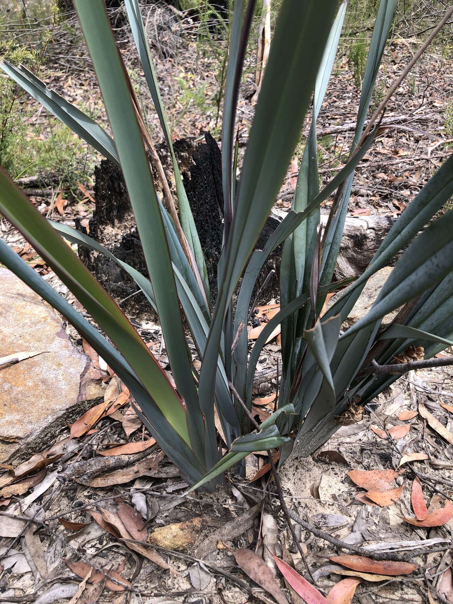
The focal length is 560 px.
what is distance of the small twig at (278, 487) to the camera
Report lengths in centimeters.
Maybe 60.4 cm.

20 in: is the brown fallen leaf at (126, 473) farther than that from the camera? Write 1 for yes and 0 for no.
1

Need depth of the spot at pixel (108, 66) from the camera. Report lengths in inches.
Looks like 17.6 in.

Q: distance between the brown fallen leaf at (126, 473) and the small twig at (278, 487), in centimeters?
About 25.5 cm, straight-line.

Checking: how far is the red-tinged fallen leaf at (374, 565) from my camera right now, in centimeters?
Looks like 64.5 cm.

